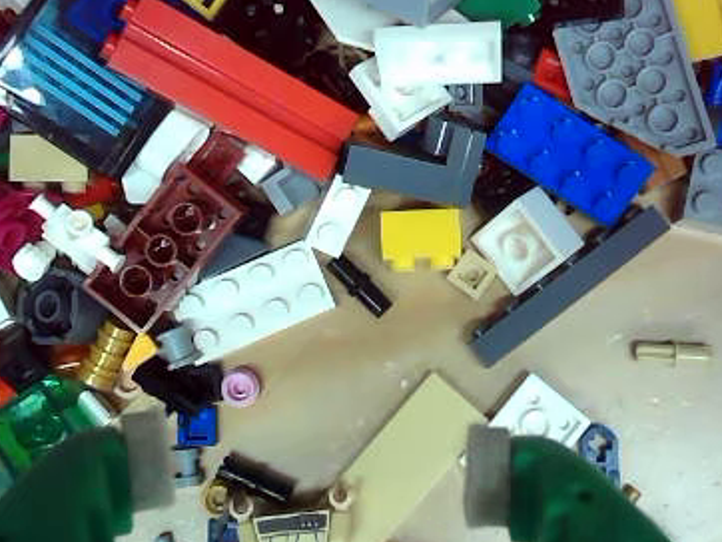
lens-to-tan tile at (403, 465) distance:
23.4 cm
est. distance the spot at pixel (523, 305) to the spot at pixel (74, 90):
15.3 cm
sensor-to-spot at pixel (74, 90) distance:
20.4 cm
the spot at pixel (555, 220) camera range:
21.8 cm
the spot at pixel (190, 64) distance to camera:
20.0 cm
